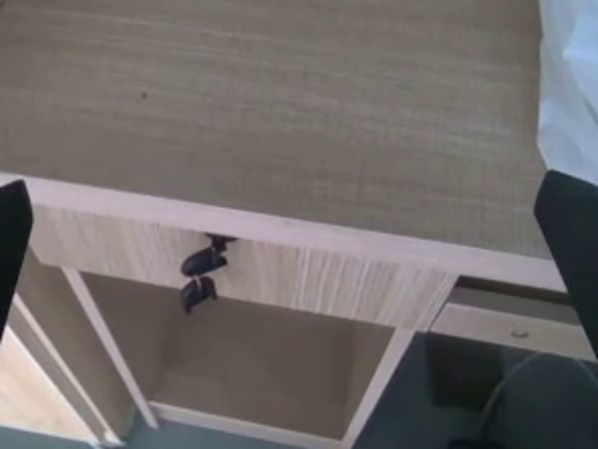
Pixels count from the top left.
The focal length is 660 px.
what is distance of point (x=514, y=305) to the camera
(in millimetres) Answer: 443 mm
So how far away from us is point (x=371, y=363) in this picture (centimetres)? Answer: 66 cm
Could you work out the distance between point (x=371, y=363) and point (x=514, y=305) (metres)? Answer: 0.24 m
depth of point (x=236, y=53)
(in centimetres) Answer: 41 cm
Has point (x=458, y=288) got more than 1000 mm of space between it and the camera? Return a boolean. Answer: false
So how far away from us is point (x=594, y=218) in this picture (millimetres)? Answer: 118 mm
